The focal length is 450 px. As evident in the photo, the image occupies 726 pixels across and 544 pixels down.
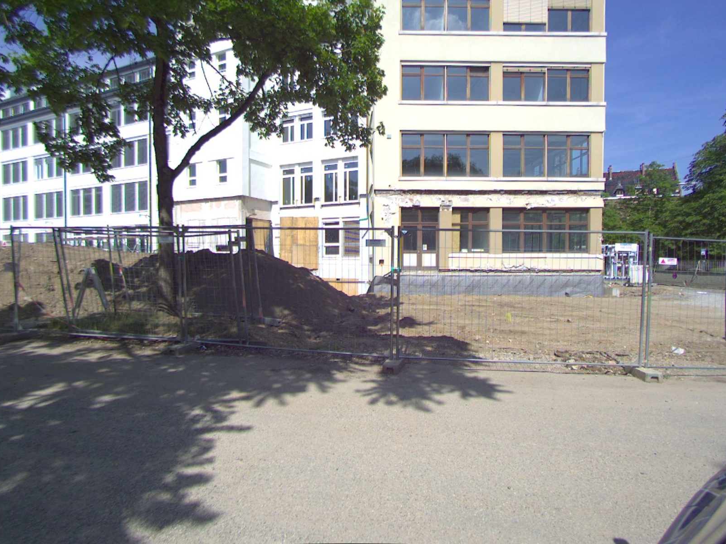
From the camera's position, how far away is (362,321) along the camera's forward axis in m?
12.3

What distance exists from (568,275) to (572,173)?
5653 mm

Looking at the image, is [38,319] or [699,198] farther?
[699,198]

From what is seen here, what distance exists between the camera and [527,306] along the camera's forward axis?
1574 cm

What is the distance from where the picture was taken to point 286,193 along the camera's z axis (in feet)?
122

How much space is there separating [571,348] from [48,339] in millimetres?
9487

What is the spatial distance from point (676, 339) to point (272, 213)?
30077 millimetres

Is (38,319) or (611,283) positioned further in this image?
(611,283)

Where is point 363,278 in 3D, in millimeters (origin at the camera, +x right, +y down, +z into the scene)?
(39, 424, 31882)

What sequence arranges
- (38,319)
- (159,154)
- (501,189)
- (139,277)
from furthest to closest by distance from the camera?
1. (501,189)
2. (139,277)
3. (38,319)
4. (159,154)

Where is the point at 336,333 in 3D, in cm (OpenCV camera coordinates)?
(-57, 127, 956)

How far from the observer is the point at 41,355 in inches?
272

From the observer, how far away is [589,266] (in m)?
26.0

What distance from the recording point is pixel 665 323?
489 inches

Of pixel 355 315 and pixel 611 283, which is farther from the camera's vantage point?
pixel 611 283

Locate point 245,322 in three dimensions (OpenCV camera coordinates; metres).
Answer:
(-2.34, 0.97, 8.91)

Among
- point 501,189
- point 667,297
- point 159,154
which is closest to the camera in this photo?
point 159,154

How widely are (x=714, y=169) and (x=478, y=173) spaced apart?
1827 centimetres

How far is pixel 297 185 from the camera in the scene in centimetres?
3417

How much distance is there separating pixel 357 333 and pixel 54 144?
892 centimetres

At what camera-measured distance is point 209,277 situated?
13.1 metres

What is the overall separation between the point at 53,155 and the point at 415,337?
10107 mm

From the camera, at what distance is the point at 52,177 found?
48.0 meters
